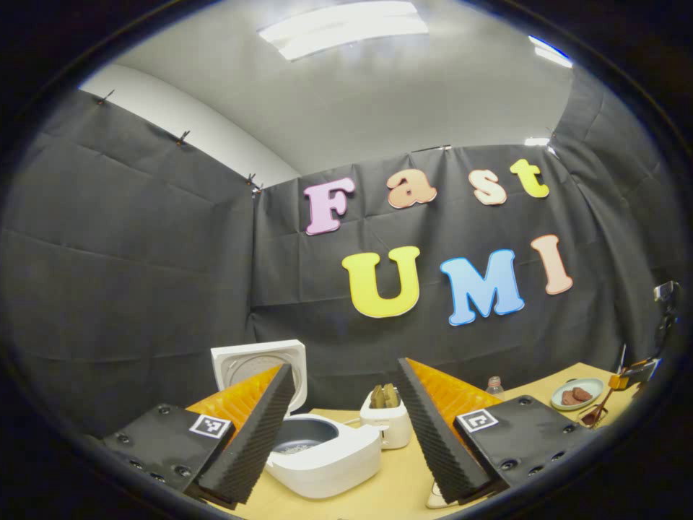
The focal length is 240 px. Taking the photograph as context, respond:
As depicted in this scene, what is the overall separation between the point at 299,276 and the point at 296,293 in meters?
0.098

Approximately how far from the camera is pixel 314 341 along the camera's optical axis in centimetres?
100.8

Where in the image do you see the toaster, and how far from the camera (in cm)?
(388, 422), 45.8 cm

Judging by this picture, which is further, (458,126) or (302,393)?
(458,126)

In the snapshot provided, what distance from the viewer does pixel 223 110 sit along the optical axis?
1.924 metres

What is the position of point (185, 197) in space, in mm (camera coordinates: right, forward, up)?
(-797, 907, 359)

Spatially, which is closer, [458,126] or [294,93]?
[294,93]

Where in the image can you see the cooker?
(323, 455)

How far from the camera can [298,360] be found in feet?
1.860

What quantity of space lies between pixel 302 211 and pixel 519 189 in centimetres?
123.3

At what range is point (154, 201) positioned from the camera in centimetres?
72.0

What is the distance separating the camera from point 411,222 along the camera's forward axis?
1048 mm

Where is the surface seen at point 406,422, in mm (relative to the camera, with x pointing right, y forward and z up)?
(164, 455, -489)

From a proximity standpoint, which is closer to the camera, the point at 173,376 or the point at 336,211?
the point at 173,376

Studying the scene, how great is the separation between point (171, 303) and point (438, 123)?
306.2 centimetres

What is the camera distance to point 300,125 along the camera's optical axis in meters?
2.381

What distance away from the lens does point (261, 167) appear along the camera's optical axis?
2.572 m

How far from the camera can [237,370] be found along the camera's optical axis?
45.3 centimetres

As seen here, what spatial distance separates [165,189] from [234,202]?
517 mm
